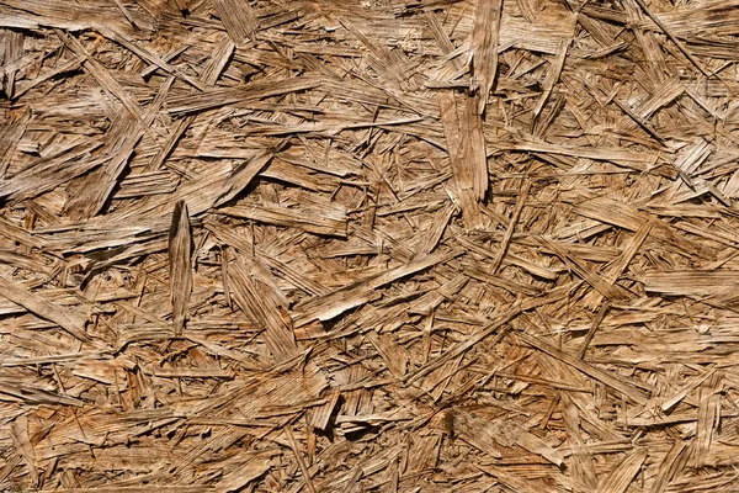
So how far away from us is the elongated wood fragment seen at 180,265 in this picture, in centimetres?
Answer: 45.3
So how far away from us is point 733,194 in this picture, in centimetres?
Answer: 46.0
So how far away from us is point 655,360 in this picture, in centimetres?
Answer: 46.1
